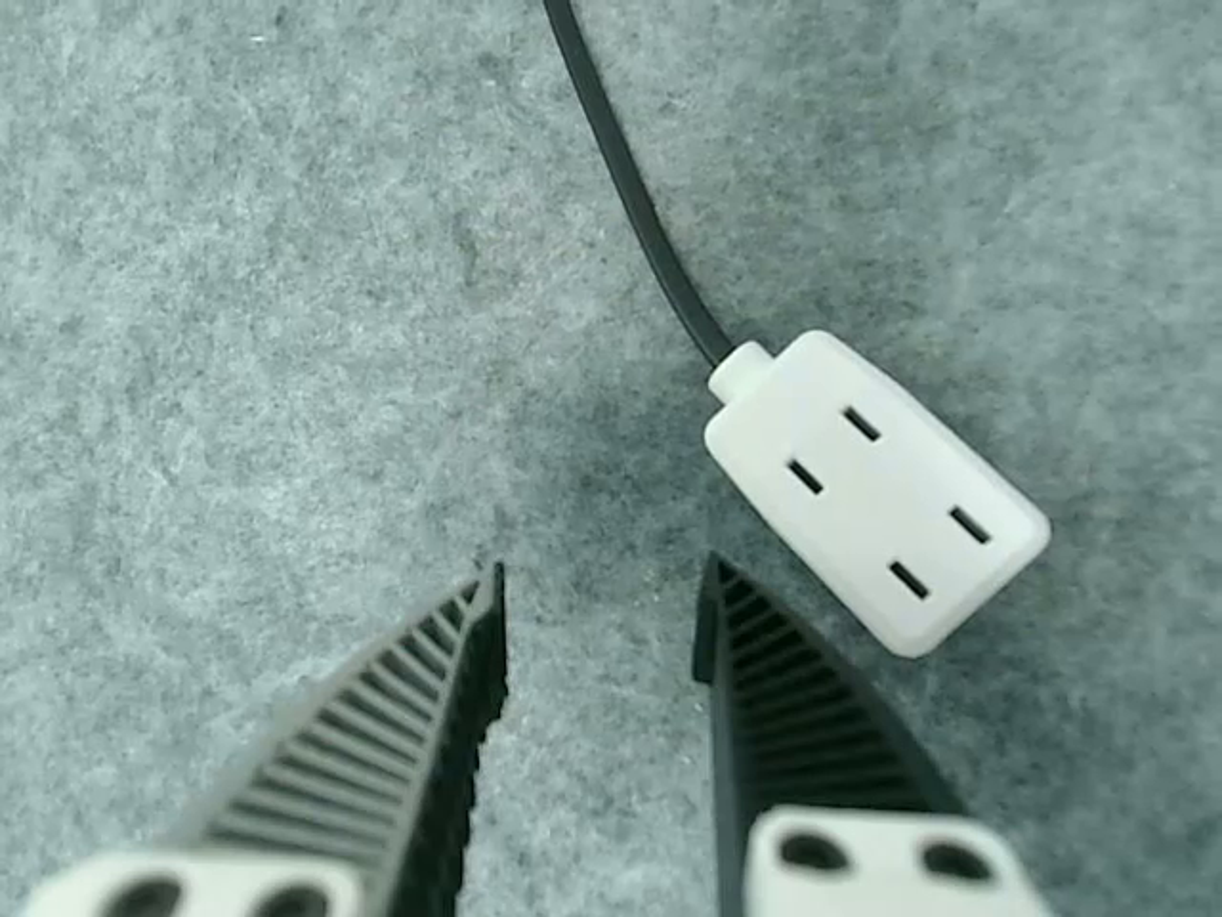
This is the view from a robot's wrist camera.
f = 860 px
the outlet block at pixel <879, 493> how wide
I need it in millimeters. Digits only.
29
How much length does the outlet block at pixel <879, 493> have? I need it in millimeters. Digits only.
55
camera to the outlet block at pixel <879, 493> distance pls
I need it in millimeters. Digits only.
131
